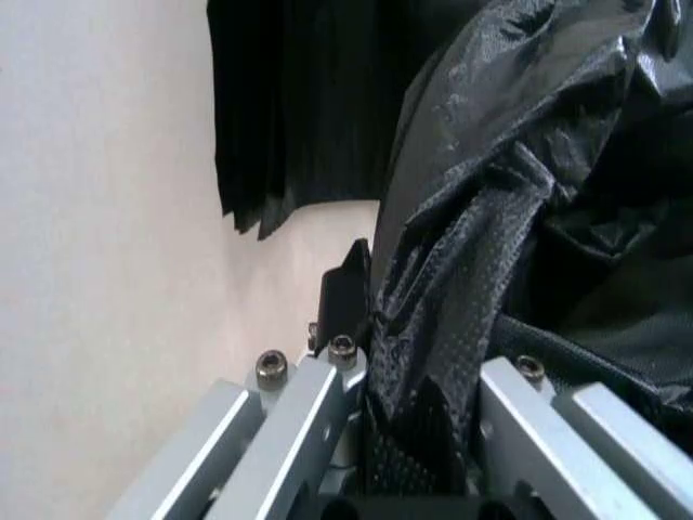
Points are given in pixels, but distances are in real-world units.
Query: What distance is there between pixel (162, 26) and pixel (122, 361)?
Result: ~0.228 metres
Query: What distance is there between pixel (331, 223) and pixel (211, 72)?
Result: ~0.163 metres
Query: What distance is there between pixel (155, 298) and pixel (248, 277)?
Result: ~0.088 metres
